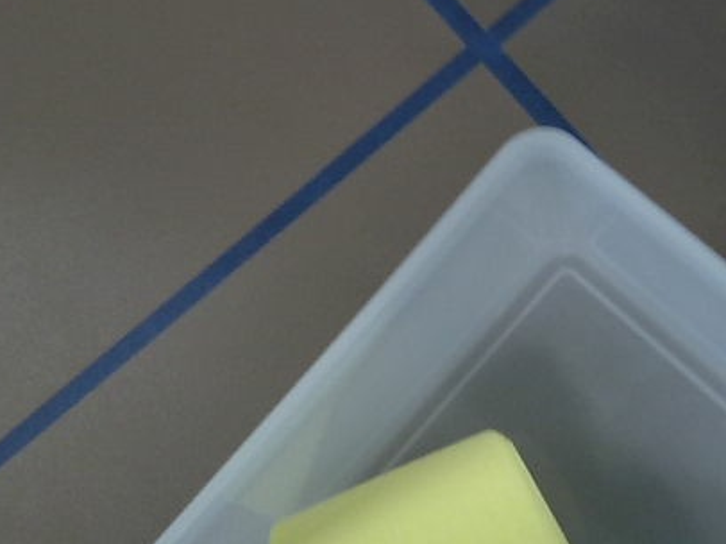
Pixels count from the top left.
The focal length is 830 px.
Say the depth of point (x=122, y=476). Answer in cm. Roughly 35.9 centimetres.
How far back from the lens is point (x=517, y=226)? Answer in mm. Maybe 285 millimetres.
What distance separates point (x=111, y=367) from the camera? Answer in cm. Point (x=111, y=367) sits about 37.1 centimetres away.
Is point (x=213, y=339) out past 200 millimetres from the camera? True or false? True.
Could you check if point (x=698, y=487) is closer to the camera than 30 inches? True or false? True.
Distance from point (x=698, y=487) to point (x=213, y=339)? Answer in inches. I'd say 7.9 inches.
